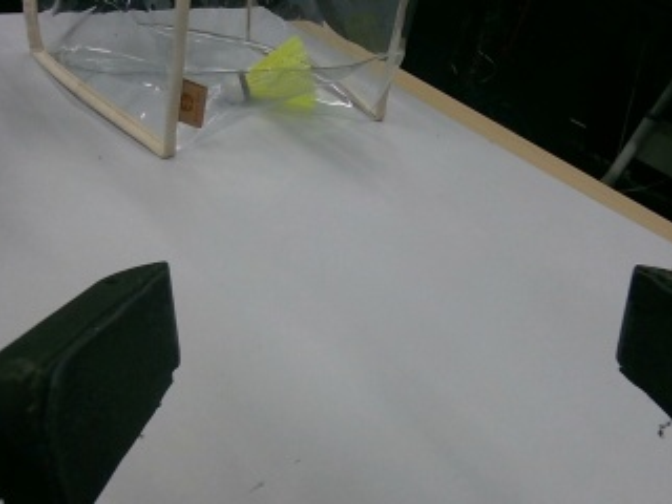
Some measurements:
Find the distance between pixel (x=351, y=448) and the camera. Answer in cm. 20.5 cm from the camera.
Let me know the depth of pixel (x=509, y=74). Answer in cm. Depth: 178.0 cm.
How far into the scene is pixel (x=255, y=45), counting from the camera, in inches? Roughly 20.8 in from the viewpoint.
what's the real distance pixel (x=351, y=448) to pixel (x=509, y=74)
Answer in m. ~1.892 m
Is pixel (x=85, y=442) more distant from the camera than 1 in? Yes
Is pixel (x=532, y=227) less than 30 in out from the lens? Yes
